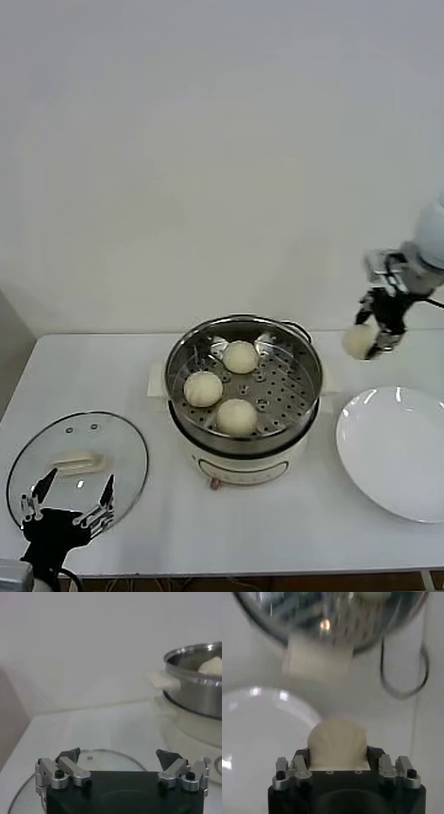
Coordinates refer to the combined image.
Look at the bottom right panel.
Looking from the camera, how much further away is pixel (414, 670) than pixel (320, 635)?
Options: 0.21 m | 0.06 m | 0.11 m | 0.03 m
0.21 m
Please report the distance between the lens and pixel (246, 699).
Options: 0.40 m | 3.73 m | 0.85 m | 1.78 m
0.40 m
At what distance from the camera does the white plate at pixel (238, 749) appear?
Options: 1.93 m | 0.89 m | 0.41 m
0.41 m
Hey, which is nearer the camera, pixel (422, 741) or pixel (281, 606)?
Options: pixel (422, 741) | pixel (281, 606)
pixel (281, 606)
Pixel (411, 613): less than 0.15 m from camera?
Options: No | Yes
No
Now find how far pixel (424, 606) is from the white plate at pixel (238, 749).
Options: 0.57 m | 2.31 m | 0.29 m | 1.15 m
0.57 m
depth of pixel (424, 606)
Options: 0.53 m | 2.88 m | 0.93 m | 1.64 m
0.53 m
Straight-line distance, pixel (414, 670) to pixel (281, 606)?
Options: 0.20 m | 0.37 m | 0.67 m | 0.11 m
0.37 m
